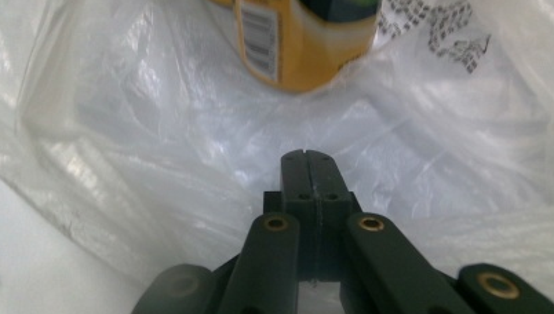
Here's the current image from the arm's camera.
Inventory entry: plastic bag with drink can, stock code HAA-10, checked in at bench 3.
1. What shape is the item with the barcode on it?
Cylindrical, with rounded sides
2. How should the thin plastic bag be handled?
Grip it gently and lift it slowly so the thin plastic doesn't tear.
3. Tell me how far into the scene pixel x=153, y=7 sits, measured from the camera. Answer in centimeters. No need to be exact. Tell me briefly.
About 15 cm from the camera.
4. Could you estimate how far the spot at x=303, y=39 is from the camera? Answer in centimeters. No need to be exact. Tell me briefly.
11 cm.
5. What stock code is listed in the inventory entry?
The stock code listed is HAA-10.
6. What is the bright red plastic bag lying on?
The bag is clear or whitish, not red; it's on a white surface.
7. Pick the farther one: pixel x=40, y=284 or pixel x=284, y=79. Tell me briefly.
Looks like pixel x=284, y=79.
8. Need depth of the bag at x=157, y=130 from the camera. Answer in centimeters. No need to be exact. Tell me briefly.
12 cm or so.
